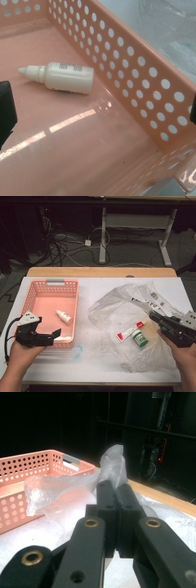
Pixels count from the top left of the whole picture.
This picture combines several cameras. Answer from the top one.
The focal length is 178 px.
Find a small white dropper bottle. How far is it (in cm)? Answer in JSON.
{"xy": [64, 77], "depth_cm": 18.9}
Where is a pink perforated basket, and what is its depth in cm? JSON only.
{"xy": [134, 61], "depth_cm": 16.6}
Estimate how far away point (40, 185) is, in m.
0.15
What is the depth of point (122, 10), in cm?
32.7
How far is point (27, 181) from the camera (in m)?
0.15
